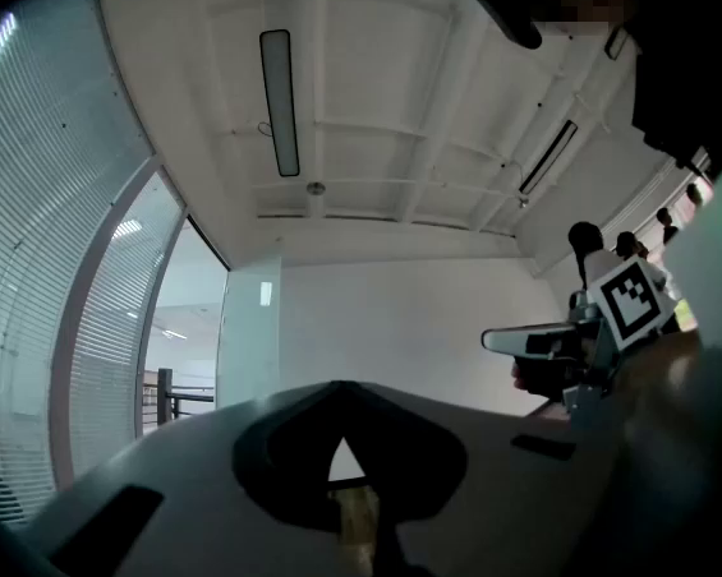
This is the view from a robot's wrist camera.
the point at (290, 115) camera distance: 1.060 metres.
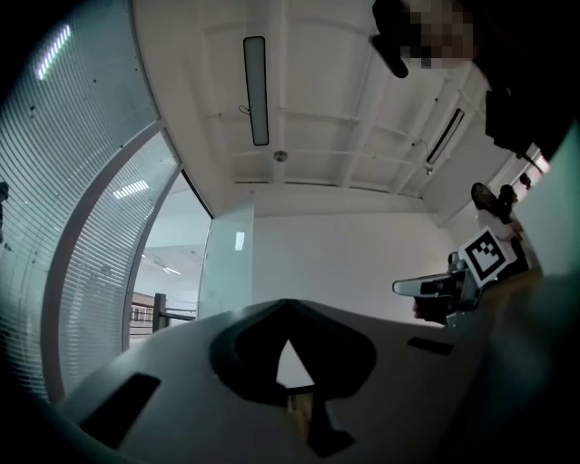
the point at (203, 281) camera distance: 1.348 metres.
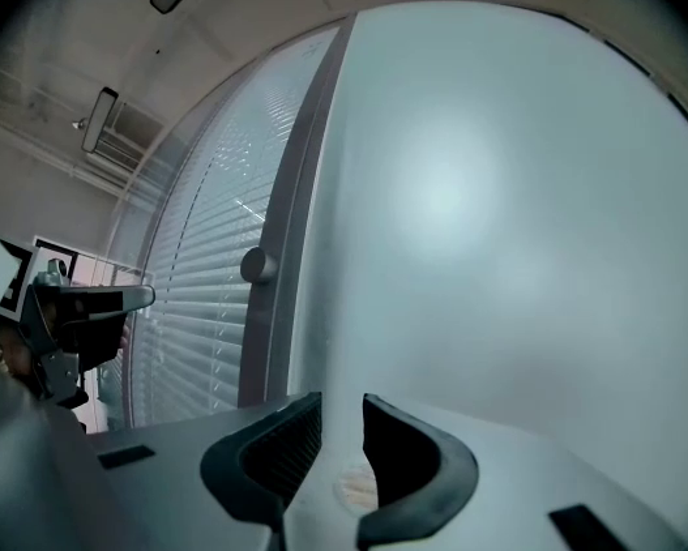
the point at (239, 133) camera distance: 0.323 metres.
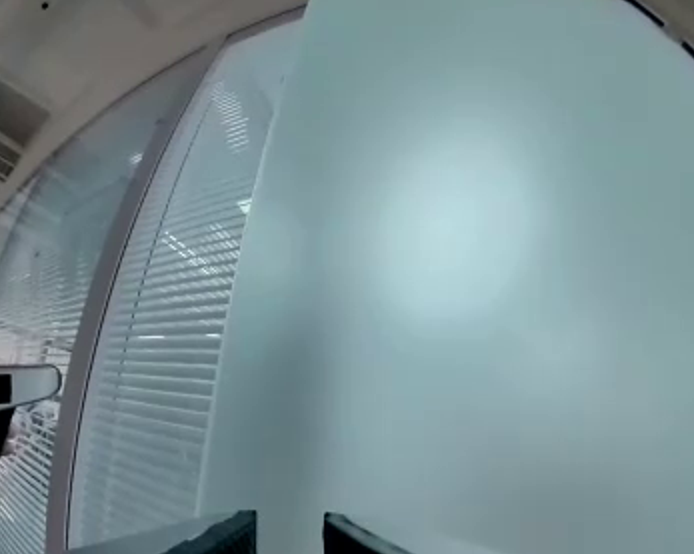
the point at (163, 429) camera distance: 0.327 metres.
